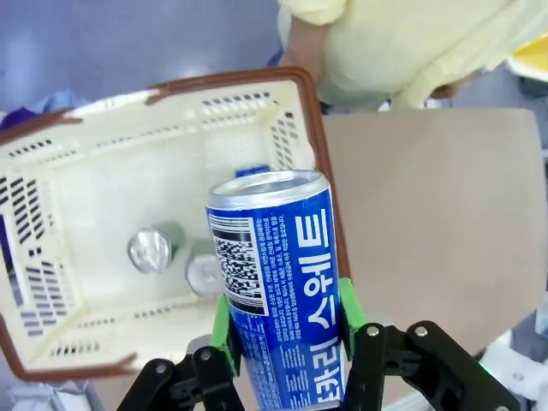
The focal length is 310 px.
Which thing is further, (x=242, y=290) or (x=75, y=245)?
(x=75, y=245)

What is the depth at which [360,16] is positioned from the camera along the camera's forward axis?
1.241ft

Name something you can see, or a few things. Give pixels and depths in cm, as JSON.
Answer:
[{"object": "blue-and-white can", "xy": [282, 292], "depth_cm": 11.2}, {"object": "Shopping basket", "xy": [301, 120], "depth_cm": 29.8}]

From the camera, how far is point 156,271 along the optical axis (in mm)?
322

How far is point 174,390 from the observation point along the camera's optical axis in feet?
0.30

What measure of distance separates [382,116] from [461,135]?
21.8cm

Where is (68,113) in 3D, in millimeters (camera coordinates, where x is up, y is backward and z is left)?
(91, -236, 194)

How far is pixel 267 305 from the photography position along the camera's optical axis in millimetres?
113

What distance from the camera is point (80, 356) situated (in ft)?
0.87

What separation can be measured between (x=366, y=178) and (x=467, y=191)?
0.867ft

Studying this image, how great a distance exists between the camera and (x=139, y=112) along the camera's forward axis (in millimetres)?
281

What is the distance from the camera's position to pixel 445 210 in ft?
1.88

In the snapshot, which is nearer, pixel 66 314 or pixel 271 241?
pixel 271 241

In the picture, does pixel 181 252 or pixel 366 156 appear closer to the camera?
pixel 181 252

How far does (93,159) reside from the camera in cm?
41.5

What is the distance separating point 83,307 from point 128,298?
0.08m

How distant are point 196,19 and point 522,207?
1505 mm

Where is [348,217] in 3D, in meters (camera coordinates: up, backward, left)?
(-0.013, -0.524, -0.128)
